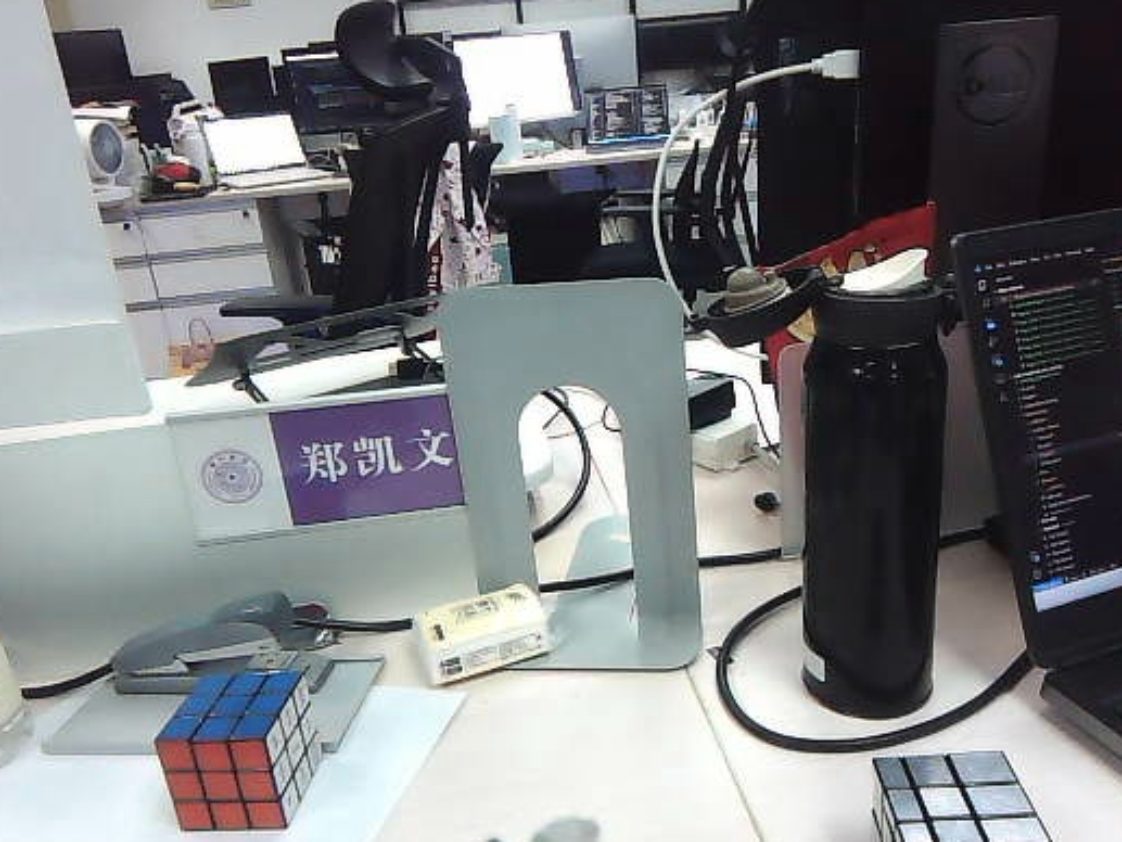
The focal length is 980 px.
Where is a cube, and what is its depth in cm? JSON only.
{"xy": [237, 749], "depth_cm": 49.0}
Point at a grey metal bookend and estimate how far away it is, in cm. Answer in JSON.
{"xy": [608, 337], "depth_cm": 59.5}
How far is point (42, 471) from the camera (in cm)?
61.7
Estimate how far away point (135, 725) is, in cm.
60.1
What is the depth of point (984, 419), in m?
0.537
